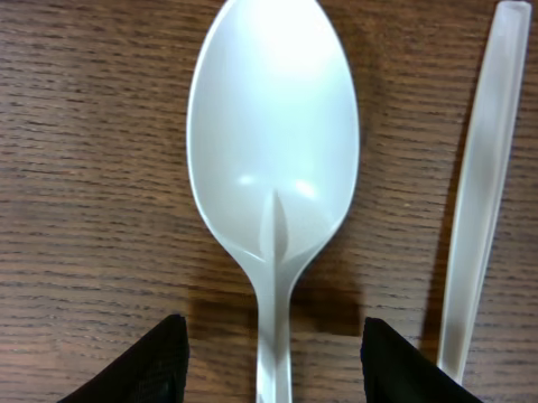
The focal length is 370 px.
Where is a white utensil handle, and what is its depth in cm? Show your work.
Location: (493, 118)
Endpoints: (459, 186), (501, 194)
Span in the image = sqrt((501 - 459)^2 + (194 - 186)^2) = 43 px
Real span: about 1.1 cm
Depth = focal length * real span / span in the image = 370 * 1.1 / 43 = 9.5 cm
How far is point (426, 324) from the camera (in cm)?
10.1
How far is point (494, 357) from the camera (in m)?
0.10
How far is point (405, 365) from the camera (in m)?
0.07
